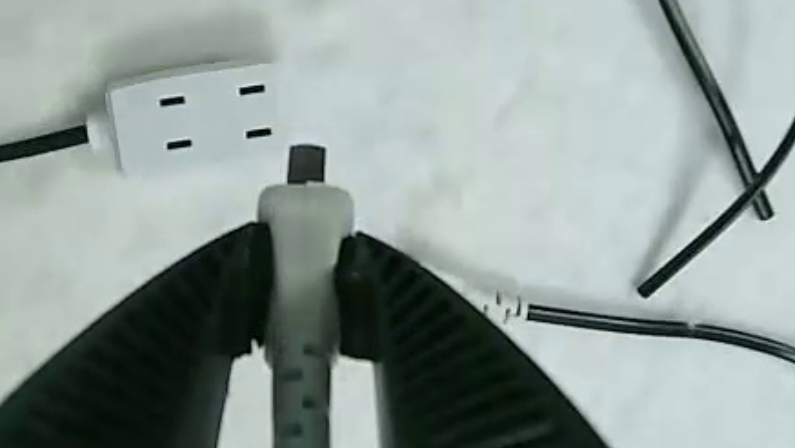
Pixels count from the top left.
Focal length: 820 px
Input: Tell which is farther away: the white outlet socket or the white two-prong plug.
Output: The white outlet socket
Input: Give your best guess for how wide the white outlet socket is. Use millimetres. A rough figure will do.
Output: 30 millimetres
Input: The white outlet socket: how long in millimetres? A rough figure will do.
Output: 50 millimetres
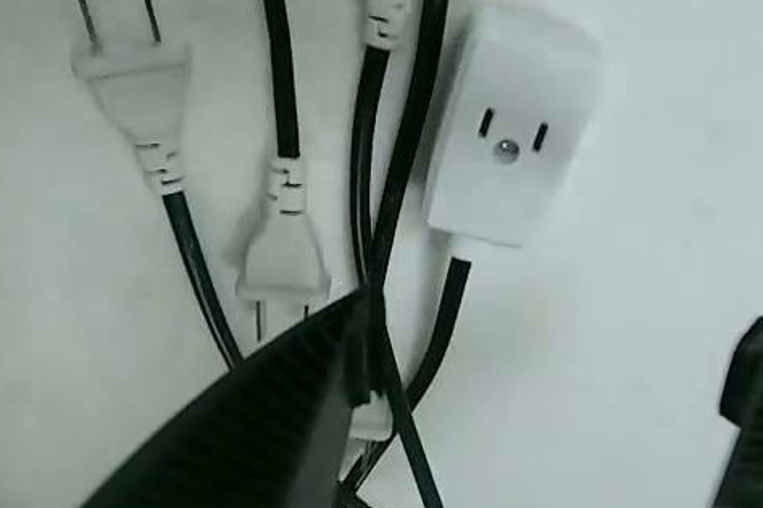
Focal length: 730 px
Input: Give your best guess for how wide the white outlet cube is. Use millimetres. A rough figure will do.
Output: 31 millimetres
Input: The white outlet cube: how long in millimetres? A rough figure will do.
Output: 55 millimetres
